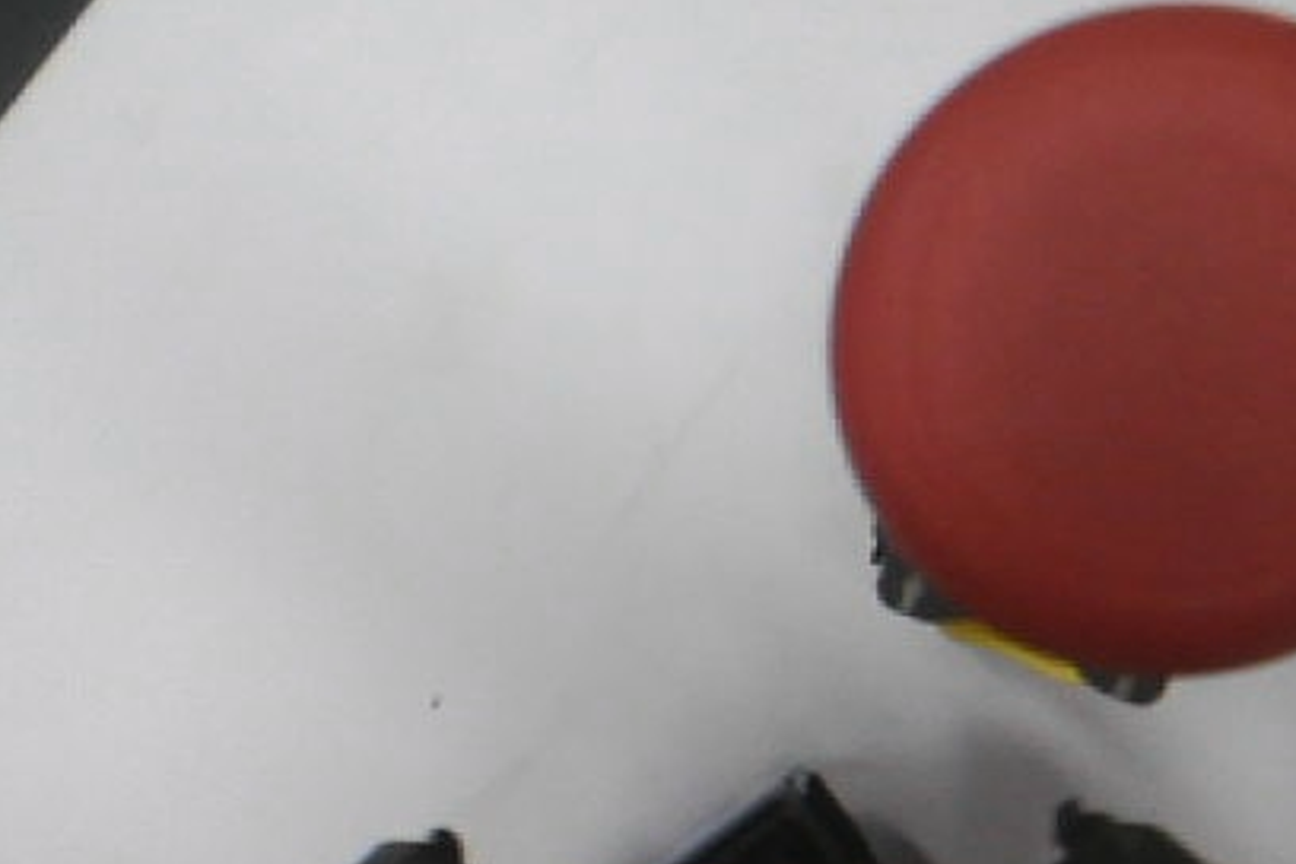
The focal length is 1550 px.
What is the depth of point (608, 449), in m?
0.168
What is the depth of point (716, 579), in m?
0.166
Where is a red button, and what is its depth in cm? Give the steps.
Pixel: (1176, 306)
Endpoints: (1176, 7), (1176, 671)
Size in pixels = 671 − 7 = 664 px
True size ≈ 3.8 cm
Depth = focal length × true size / size in pixels = 1550 × 3.8 / 664 = 8.9 cm
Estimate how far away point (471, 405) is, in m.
0.170
